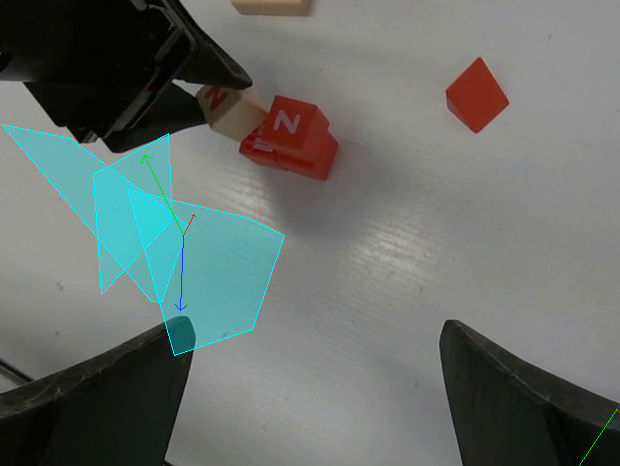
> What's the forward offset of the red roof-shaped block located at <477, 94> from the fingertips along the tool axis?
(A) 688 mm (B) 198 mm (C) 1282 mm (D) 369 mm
(B)
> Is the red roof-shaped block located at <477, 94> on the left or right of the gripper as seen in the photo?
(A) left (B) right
(B)
